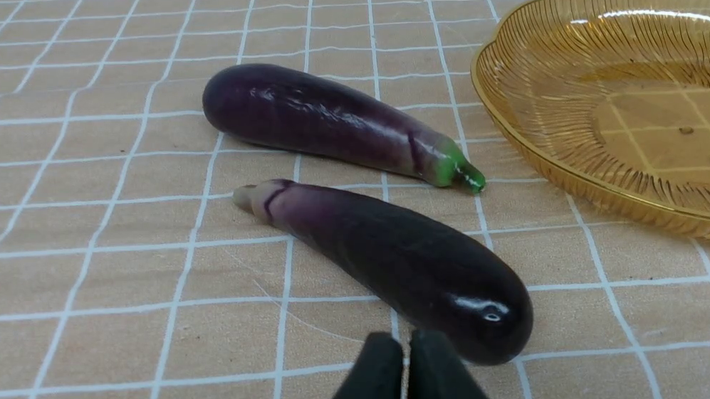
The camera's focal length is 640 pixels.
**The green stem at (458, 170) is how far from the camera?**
33.0 centimetres.

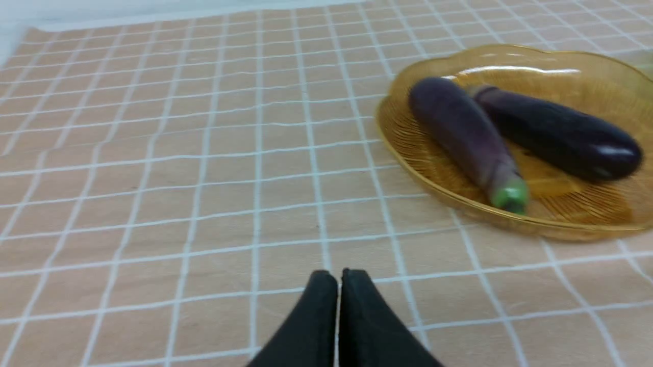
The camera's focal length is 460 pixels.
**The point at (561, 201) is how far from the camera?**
33.8 centimetres.

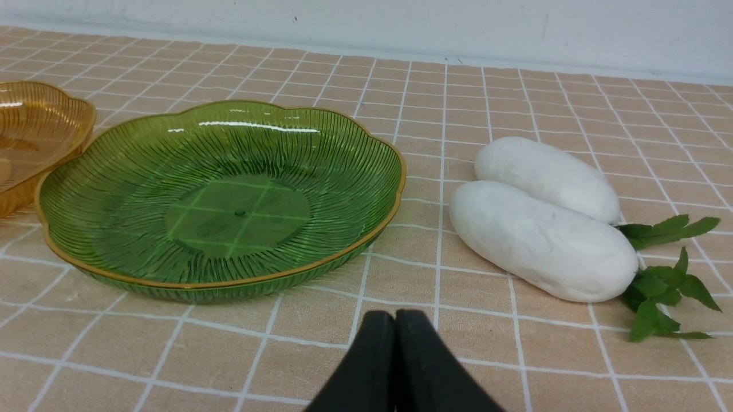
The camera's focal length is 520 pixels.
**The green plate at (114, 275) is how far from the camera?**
28.6 centimetres.

